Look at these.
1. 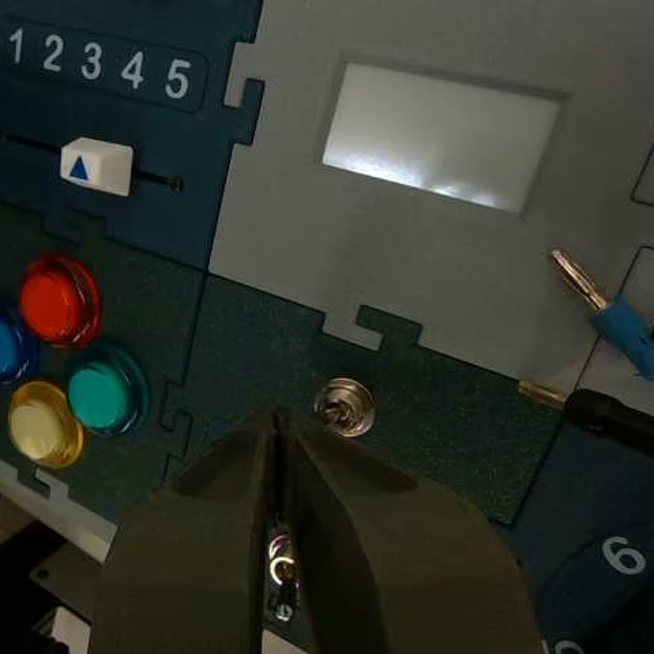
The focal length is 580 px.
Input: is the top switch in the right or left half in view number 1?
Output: Left.
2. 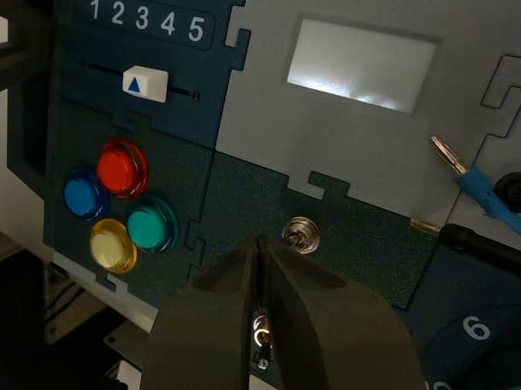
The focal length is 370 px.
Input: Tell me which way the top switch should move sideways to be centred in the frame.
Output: Right.
